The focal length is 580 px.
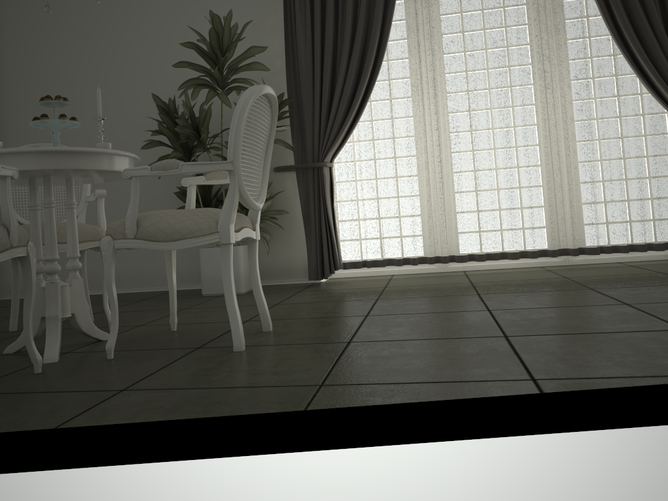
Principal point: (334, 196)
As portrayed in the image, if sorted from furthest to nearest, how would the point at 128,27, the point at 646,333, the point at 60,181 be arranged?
the point at 128,27, the point at 60,181, the point at 646,333

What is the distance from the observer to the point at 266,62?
488 cm

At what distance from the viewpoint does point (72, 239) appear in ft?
8.38

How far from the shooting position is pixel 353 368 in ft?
5.95

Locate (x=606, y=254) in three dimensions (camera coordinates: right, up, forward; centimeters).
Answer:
(219, -47, 462)

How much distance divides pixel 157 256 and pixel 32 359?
9.71ft

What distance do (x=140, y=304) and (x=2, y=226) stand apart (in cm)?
220

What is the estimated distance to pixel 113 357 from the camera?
7.30 ft

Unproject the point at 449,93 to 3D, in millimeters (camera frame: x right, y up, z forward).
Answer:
(912, 807, 4538)

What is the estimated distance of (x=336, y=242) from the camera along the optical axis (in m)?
4.46

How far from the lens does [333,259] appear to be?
4.52 meters

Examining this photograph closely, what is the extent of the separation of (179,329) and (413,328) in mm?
1172

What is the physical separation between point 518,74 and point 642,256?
1742mm

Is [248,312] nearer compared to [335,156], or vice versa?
[248,312]

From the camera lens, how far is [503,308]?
277cm

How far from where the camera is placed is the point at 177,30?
5029mm

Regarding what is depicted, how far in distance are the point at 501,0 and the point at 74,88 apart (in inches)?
148

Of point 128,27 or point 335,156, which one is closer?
point 335,156

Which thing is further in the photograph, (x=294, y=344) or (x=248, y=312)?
(x=248, y=312)

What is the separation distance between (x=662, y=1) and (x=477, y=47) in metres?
1.35

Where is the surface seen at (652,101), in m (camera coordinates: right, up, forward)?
(2.37, 0.70, 4.28)

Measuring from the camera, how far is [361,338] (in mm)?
2275

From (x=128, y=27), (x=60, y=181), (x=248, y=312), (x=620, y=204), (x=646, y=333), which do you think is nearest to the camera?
(x=646, y=333)
